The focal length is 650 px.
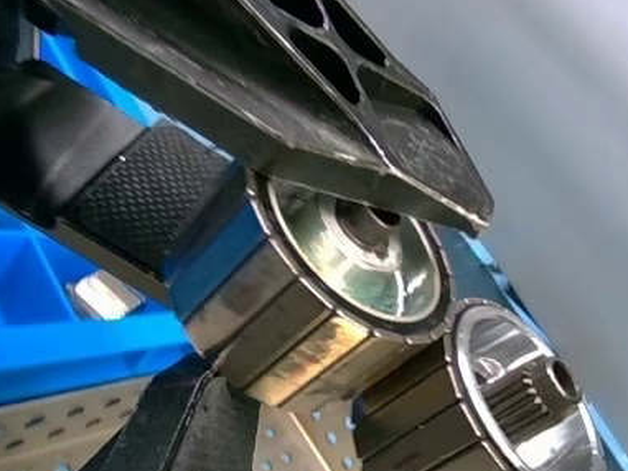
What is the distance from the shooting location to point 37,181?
0.112m

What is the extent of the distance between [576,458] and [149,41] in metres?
0.083

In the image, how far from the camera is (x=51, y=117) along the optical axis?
117 millimetres

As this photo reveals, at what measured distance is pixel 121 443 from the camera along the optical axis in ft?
0.234

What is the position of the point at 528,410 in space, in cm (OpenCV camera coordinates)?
(3.3, 2.7, 9.7)

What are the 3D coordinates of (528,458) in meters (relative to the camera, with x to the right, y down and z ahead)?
(0.032, 0.034, 0.093)

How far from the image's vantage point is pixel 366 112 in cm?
7.9

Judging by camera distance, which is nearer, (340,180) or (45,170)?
(340,180)

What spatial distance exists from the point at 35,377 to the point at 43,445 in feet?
0.113

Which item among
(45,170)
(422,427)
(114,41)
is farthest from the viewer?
(45,170)

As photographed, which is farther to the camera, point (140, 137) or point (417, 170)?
point (140, 137)

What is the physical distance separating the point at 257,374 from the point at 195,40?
0.041 metres

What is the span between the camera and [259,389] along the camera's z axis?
0.087 meters

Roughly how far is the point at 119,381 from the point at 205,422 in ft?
0.536

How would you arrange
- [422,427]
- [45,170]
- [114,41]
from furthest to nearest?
[45,170] > [422,427] > [114,41]

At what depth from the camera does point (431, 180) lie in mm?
83

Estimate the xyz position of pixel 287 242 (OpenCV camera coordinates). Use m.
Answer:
(-0.003, 0.001, 0.075)

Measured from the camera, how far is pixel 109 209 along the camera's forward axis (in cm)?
11.2

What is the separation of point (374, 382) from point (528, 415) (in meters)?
0.025

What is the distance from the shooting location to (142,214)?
11.3 cm

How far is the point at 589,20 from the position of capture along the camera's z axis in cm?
54.9

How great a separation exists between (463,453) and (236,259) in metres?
0.042
